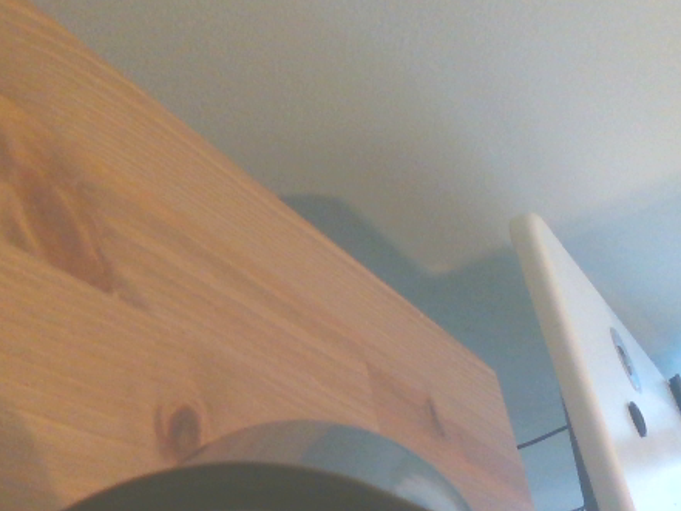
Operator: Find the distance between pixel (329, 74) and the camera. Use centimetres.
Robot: Approx. 69cm.
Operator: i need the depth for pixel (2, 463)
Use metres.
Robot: Approx. 0.18m.
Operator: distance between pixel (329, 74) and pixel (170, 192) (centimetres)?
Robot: Approx. 43cm.
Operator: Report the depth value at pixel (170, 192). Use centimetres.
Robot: Approx. 28cm.
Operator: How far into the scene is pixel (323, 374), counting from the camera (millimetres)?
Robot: Approx. 318mm.
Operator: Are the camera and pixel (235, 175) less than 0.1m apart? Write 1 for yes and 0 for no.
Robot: 0
